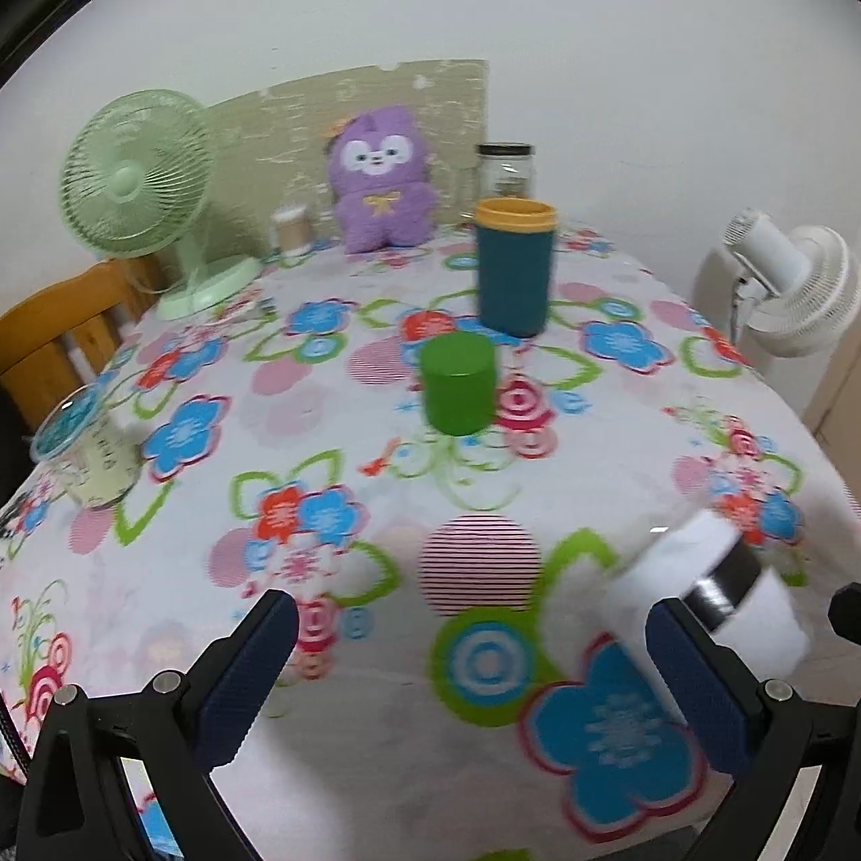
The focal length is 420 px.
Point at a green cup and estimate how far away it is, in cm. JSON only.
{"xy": [459, 385], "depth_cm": 23.2}
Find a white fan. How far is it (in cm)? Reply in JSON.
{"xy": [799, 286], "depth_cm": 49.6}
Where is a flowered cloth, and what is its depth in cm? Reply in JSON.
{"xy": [357, 477], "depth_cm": 23.9}
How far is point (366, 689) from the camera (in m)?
0.16
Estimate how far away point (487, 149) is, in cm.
39.7
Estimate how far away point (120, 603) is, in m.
0.18
